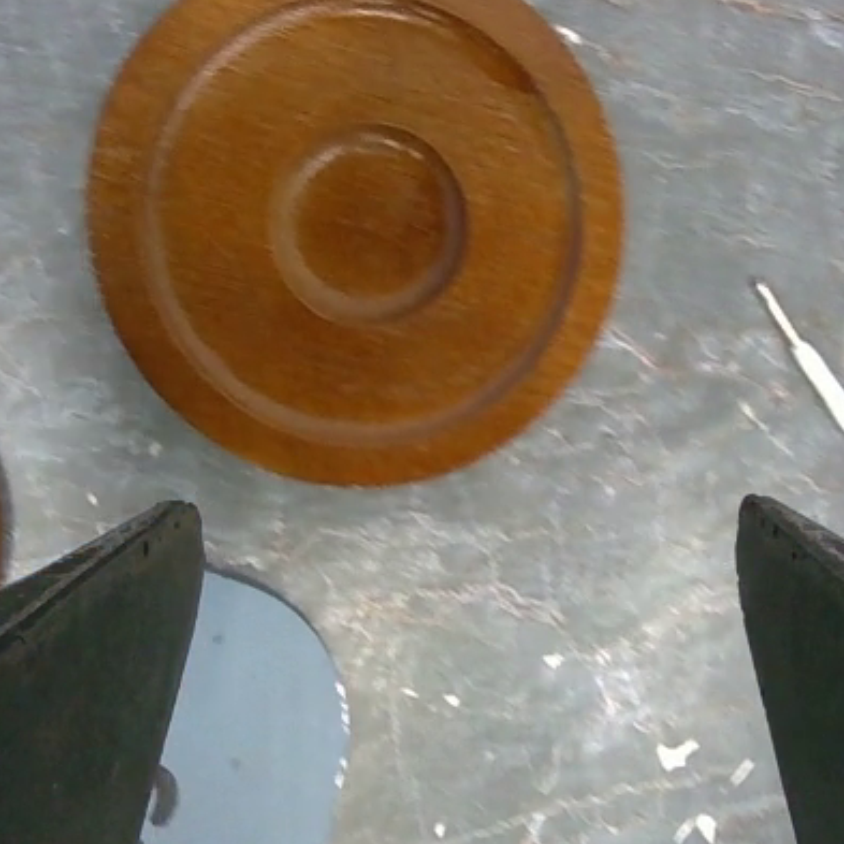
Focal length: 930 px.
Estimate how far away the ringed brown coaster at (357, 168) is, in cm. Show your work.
Real size ≈ 10.7 cm
Edges: (89, 210), (619, 210)
Size in the image = 619 - 89 = 530 px
Depth = focal length × real size / size in the image = 930 × 10.7 / 530 = 18.8 cm
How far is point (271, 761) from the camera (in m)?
0.20
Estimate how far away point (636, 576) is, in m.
0.23
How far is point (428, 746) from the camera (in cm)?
21.8
